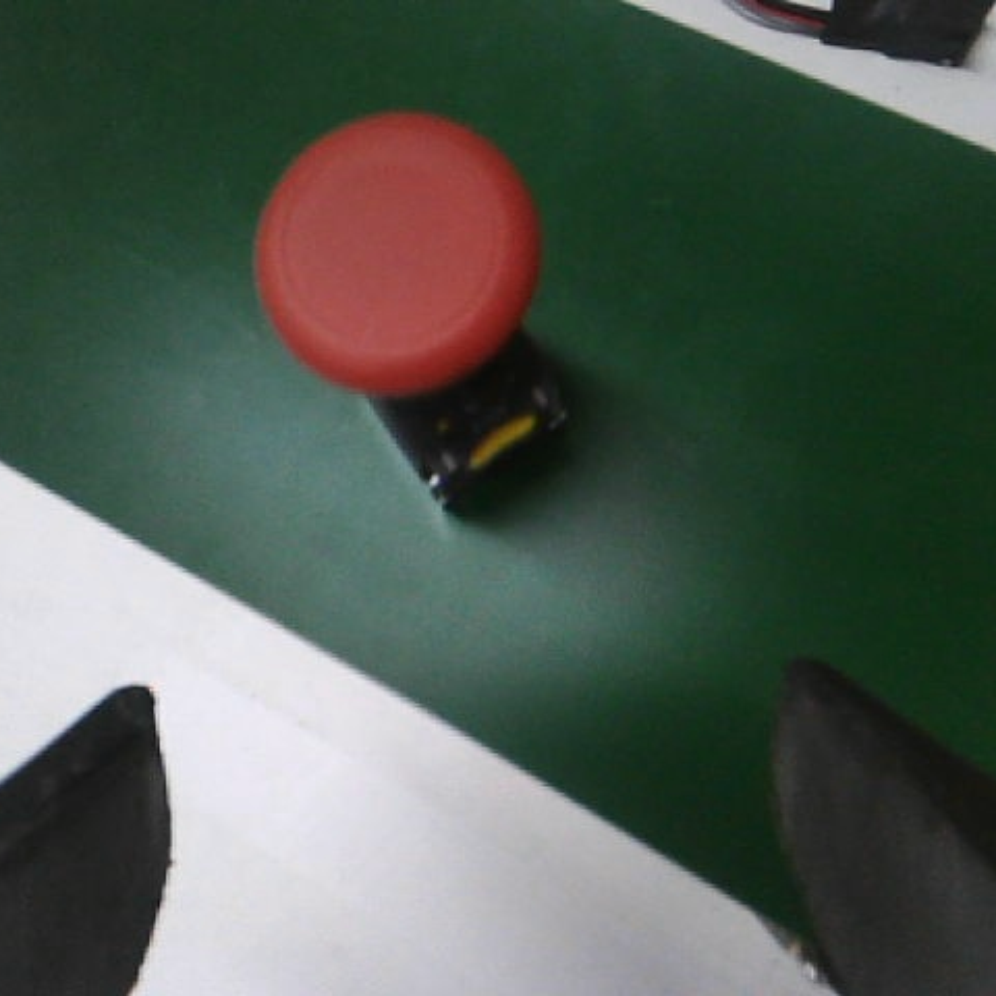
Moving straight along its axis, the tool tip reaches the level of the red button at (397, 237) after 4 cm.
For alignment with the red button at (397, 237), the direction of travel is left.
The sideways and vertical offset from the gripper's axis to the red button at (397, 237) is 1 cm to the left and 5 cm up.
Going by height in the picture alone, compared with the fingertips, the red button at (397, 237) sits higher.
